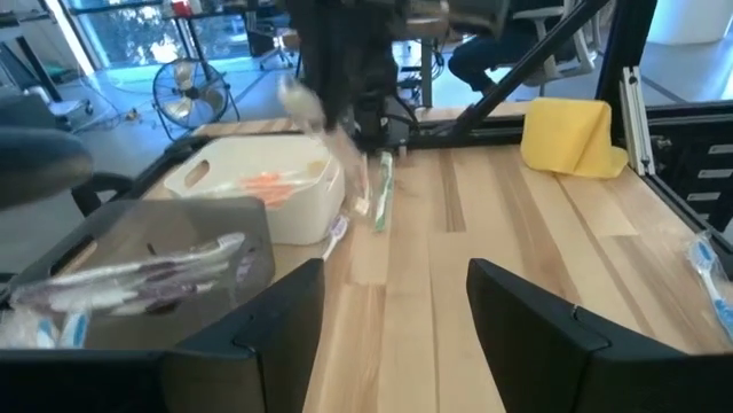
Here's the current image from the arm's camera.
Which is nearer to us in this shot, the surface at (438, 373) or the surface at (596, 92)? The surface at (438, 373).
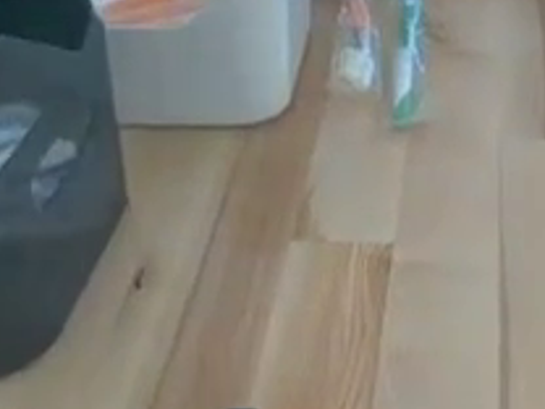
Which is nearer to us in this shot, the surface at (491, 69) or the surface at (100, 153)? The surface at (100, 153).
